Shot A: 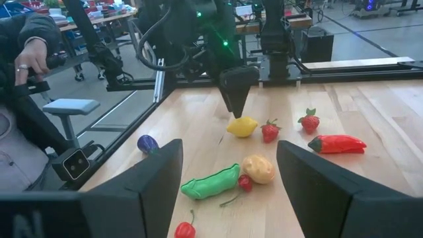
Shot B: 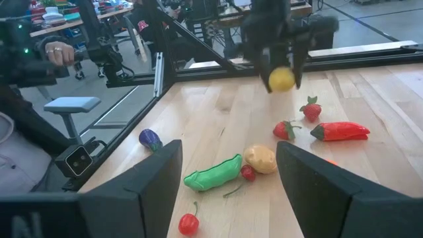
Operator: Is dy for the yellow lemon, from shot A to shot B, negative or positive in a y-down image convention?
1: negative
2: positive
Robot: 1
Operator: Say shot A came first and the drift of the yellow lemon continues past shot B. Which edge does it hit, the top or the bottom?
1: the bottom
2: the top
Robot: 2
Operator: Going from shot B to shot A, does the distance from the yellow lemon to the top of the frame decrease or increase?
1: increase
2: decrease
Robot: 1
